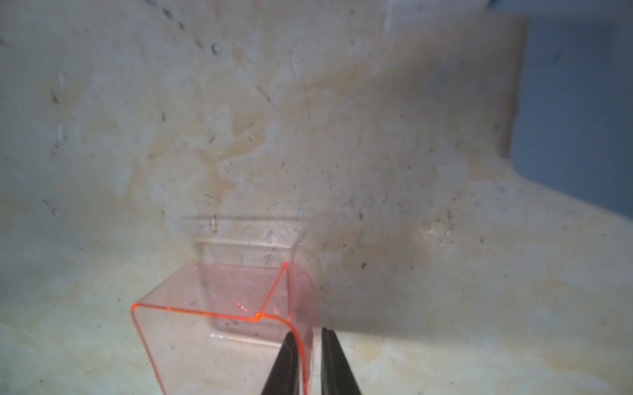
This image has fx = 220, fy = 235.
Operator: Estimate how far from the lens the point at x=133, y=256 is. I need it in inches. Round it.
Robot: 4
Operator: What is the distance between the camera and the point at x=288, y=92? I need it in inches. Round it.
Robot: 3
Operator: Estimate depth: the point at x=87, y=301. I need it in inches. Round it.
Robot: 5
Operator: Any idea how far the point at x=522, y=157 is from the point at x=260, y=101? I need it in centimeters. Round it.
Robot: 8
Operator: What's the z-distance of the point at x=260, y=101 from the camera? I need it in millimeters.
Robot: 74
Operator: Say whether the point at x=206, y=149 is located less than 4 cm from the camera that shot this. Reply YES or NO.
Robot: NO.
